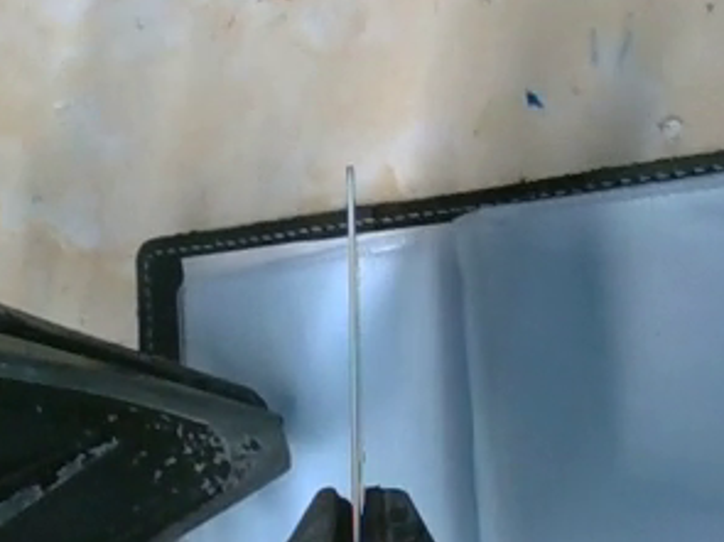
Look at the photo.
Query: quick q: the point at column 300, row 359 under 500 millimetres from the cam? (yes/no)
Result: yes
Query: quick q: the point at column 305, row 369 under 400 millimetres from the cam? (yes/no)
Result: yes
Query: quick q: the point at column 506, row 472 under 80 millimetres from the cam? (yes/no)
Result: no
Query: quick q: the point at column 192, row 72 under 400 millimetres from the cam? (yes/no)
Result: yes
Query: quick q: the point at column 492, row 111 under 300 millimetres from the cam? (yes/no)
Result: yes
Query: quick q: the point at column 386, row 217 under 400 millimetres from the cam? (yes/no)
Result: yes
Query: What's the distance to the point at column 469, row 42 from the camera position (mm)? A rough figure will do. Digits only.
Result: 202
